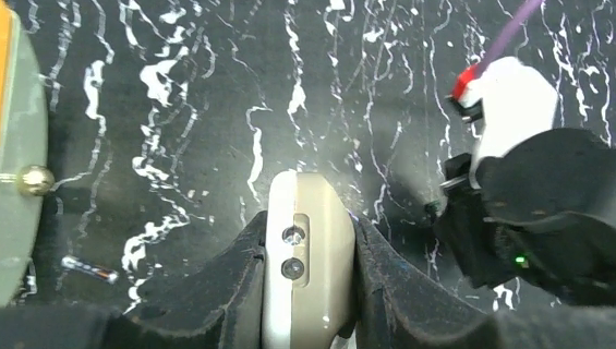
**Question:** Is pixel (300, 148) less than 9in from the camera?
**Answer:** Nope.

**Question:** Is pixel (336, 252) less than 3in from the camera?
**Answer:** Nope.

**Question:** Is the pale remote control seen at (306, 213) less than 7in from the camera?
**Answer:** Yep.

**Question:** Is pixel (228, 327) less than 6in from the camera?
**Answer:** Yep.

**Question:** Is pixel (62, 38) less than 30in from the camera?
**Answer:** Yep.

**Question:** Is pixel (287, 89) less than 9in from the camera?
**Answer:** Nope.

